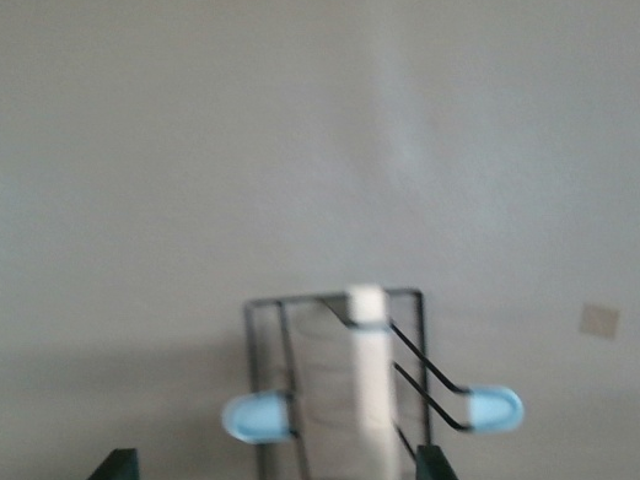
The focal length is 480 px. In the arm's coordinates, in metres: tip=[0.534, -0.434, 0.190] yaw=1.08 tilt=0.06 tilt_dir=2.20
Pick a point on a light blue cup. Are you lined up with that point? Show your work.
Light blue cup: at (254, 419)
Going straight down, the gripper lands at: (290, 349)
Error right in the image ≈ -0.019 m
Error up in the image ≈ -0.022 m
Image right, in the arm's axes = (cos(yaw), sin(yaw)) = (cos(1.08), sin(1.08)) = (0.471, 0.882)
Image up, in the arm's axes = (-sin(yaw), cos(yaw)) = (-0.882, 0.471)
Move = error right × image right + error up × image up = -0.019 × (0.471, 0.882) + (-0.022) × (-0.882, 0.471) = (0.010, -0.027) m
New position = tip + move = (0.534, -0.434) + (0.010, -0.027) = (0.544, -0.461) m
Distance to move = √(0.010² + (-0.027)²) = 0.029 m
Lined up (within 0.02 m)? 0.029 ≥ 0.02, so no
